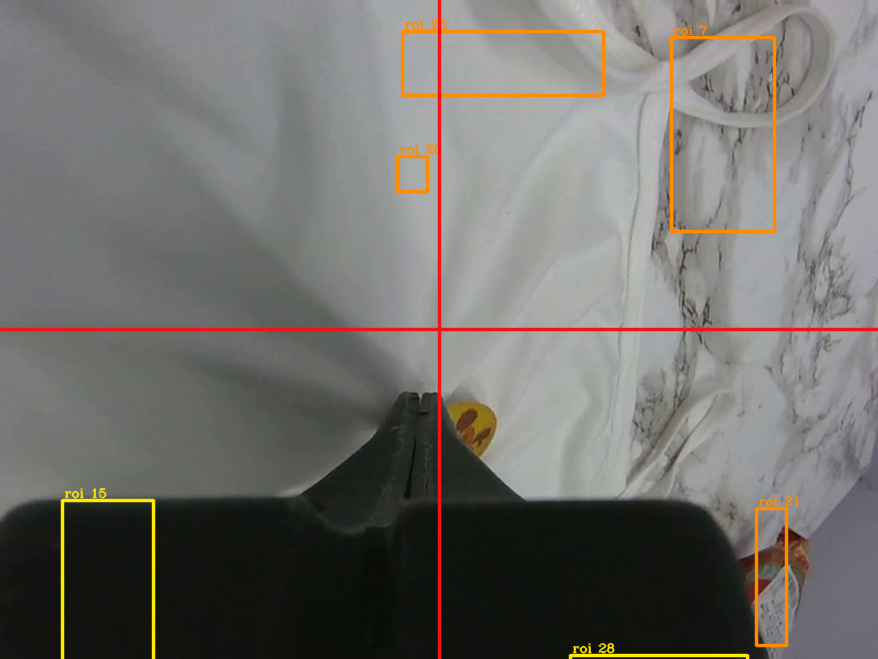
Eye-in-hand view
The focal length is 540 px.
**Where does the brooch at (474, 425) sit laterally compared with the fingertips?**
1.6 centimetres to the right

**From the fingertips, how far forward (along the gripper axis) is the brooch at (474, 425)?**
0.5 centimetres

